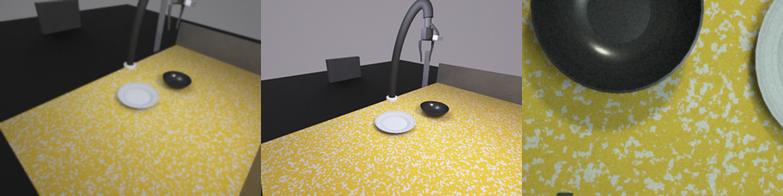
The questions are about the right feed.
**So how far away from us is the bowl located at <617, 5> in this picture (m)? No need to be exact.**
About 0.44 m.

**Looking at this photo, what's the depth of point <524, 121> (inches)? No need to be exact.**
Roughly 18 in from the viewpoint.

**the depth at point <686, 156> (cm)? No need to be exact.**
The camera is 48 cm from point <686, 156>.

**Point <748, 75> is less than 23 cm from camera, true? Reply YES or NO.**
NO

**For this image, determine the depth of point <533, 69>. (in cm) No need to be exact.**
About 45 cm from the camera.

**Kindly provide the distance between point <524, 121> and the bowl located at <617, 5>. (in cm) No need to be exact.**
Estimated: 18 cm.

